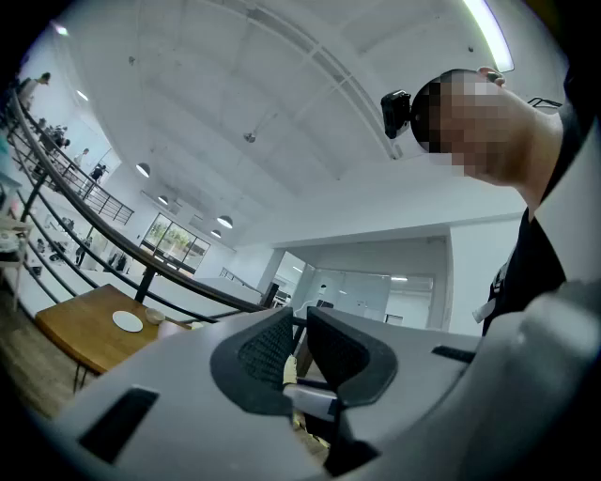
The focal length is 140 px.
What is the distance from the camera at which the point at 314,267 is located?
4.917 meters

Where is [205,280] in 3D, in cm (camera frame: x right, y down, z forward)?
(-167.1, 73.7, 218.3)

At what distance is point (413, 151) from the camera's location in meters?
1.589

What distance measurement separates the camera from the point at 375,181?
82.33 inches

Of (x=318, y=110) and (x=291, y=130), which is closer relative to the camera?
(x=318, y=110)

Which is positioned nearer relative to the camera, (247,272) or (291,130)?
(291,130)

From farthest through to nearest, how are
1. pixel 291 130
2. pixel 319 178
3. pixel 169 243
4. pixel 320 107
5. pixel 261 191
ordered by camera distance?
pixel 169 243 → pixel 261 191 → pixel 319 178 → pixel 291 130 → pixel 320 107

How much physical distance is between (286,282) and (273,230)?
6.118 feet

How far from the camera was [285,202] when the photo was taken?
4.237m

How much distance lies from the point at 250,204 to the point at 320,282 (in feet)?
11.629

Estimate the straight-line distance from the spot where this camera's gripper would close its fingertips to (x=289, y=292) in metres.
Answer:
4.835

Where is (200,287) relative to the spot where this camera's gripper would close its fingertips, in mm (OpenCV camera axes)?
(-731, 305, 770)

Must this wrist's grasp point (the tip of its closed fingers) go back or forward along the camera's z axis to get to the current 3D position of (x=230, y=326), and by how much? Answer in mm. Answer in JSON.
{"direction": "back", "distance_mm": 40}

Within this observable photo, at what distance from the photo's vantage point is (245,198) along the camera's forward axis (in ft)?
14.602

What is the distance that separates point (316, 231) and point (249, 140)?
1.915 meters

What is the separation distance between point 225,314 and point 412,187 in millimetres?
3554

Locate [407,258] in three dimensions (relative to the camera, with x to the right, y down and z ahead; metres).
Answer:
(2.349, 0.442, 2.677)

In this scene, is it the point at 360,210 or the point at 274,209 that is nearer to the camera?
the point at 360,210

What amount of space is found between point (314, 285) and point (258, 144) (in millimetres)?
4372

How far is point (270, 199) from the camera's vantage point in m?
4.303

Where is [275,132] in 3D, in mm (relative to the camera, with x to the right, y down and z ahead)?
(-499, -2168, 2493)

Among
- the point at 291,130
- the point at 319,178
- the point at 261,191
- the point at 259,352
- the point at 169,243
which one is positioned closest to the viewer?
the point at 259,352

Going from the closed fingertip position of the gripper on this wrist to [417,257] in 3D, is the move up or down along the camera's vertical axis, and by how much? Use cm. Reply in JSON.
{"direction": "down", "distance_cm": 35.9}

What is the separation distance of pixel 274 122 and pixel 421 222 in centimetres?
294.2

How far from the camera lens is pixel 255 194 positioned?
13.987 ft

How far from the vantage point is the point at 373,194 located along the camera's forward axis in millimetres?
1988

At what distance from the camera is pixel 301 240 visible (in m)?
2.811
